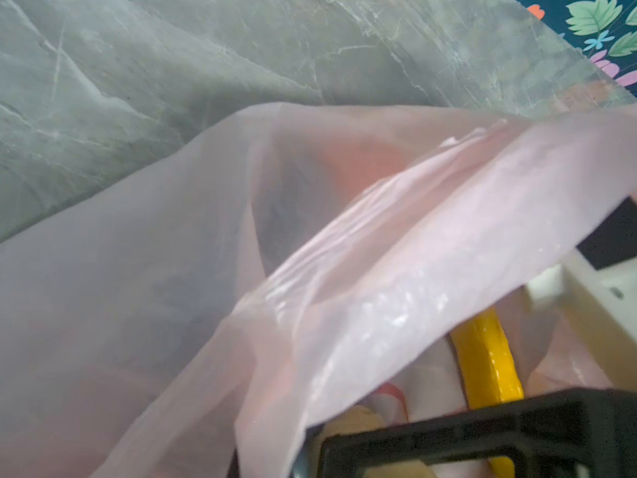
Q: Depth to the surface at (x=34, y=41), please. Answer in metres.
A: The surface at (x=34, y=41) lies at roughly 0.135 metres from the camera.
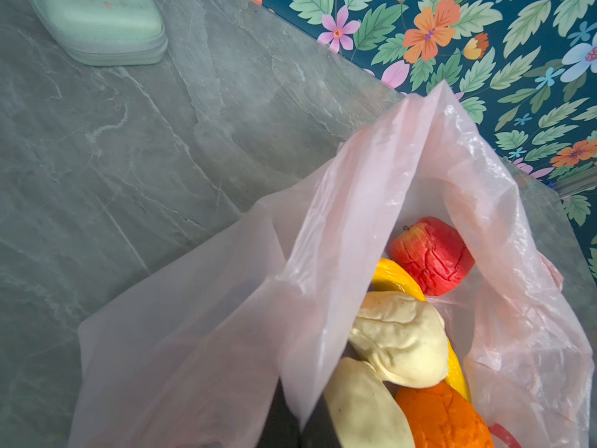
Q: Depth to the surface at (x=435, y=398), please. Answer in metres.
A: The surface at (x=435, y=398) lies at roughly 0.172 metres from the camera.
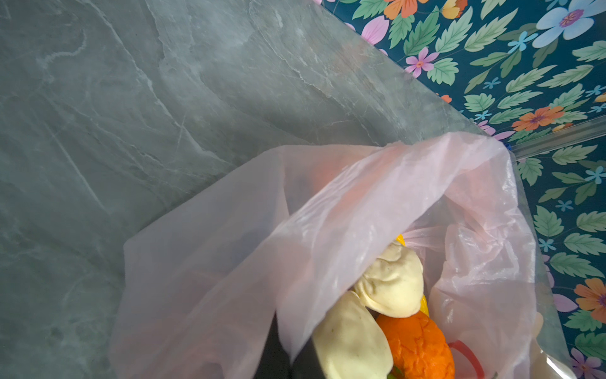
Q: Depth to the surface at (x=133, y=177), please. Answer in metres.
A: The surface at (x=133, y=177) lies at roughly 0.155 metres from the camera.
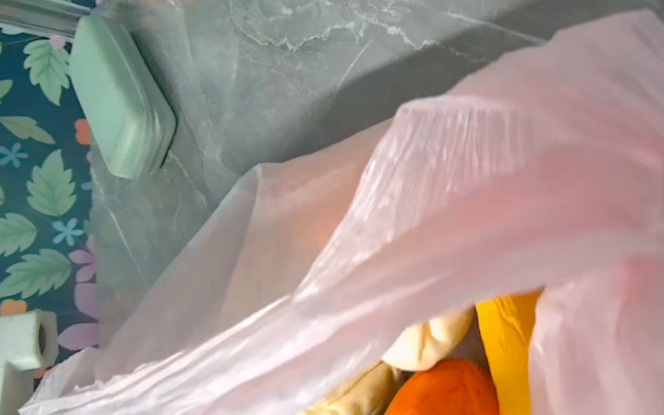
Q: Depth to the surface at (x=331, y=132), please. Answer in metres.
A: The surface at (x=331, y=132) lies at roughly 0.360 metres from the camera.
